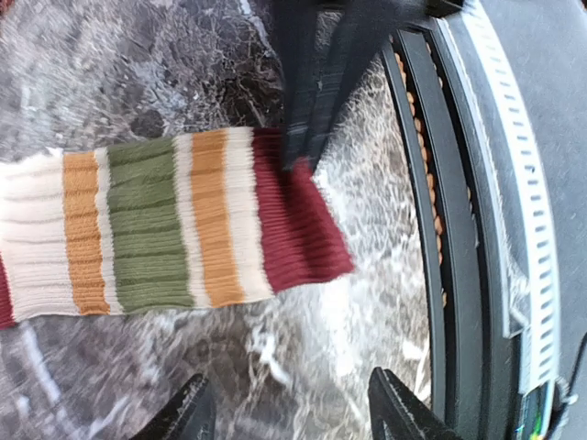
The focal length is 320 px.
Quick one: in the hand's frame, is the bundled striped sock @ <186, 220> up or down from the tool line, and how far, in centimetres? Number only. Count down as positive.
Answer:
-3.5
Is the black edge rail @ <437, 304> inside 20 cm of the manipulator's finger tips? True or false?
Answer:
true
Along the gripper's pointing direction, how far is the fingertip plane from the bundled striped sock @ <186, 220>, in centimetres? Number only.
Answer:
5.4
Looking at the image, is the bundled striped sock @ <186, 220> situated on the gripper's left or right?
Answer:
left
